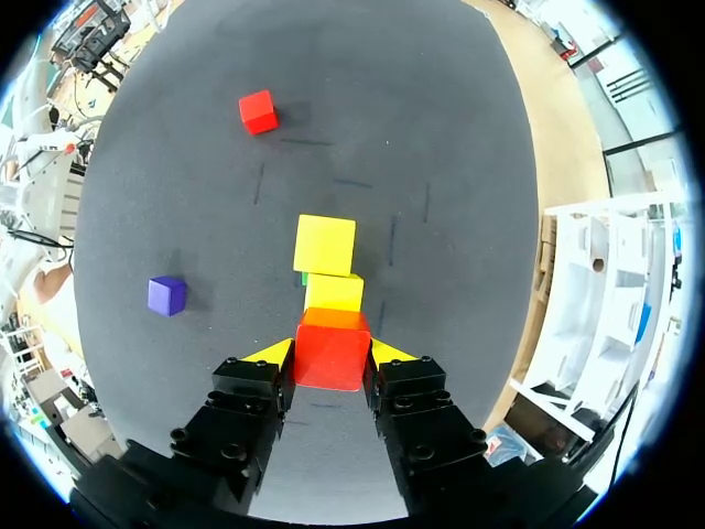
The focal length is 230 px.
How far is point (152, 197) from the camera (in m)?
0.20
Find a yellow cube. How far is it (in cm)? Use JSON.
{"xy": [324, 237], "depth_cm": 12.1}
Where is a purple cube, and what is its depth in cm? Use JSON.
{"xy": [167, 291], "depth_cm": 17.1}
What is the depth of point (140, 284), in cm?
19.8
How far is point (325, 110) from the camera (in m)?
0.20
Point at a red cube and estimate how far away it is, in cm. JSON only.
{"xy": [258, 115], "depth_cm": 17.2}
